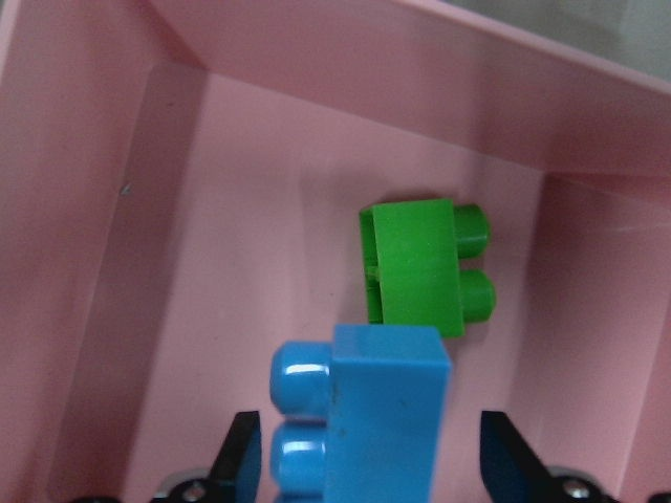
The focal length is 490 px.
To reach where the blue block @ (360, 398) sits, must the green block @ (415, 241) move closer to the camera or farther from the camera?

closer

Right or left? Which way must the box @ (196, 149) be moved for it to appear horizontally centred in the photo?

right

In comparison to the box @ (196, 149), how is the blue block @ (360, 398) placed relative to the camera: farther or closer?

closer

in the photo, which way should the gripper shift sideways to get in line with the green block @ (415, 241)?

right

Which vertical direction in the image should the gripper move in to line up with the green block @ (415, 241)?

up

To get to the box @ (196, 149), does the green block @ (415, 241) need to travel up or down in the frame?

up

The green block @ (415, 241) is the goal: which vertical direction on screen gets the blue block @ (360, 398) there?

up

